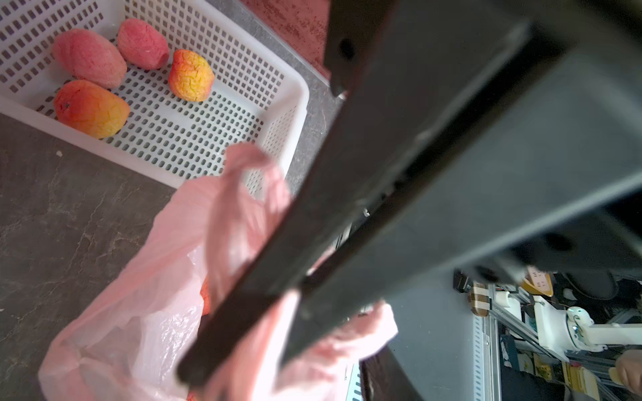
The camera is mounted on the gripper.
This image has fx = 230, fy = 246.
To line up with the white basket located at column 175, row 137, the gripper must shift left.
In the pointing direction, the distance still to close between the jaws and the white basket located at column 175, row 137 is 11.8 inches.
